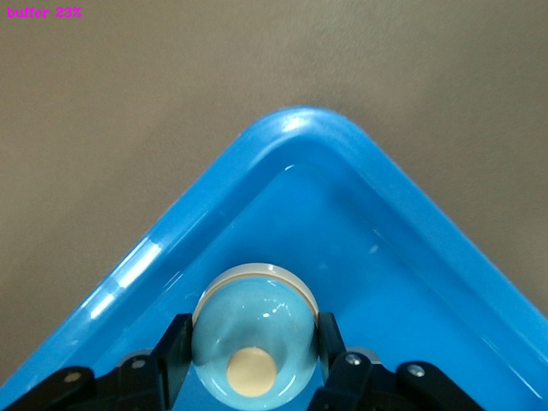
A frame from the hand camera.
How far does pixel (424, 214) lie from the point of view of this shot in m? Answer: 0.150
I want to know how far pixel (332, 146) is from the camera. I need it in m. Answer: 0.147
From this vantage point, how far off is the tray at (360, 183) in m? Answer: 0.154
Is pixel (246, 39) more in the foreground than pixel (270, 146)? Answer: no
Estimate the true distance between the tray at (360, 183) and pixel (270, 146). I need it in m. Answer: 0.045
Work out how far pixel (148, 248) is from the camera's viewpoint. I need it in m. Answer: 0.146
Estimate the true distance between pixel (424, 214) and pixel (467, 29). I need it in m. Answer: 0.105
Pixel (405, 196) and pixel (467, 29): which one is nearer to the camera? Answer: pixel (405, 196)
